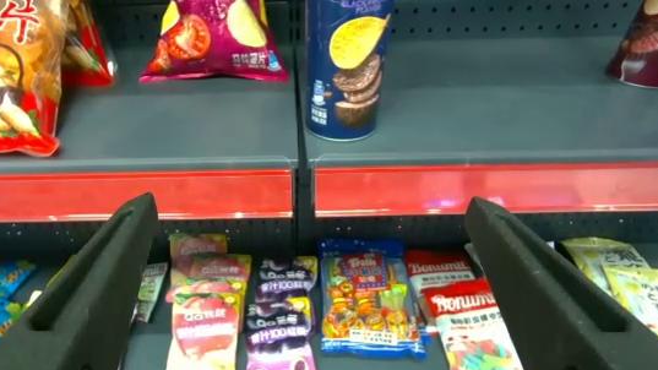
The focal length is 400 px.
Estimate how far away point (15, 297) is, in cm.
75.2
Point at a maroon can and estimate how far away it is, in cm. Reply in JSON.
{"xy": [642, 66], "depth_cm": 41.6}
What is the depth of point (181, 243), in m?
0.790
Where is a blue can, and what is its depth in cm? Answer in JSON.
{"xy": [348, 23], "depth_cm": 28.6}
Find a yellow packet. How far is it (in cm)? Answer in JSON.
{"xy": [596, 252], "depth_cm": 77.7}
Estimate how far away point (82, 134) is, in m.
0.372
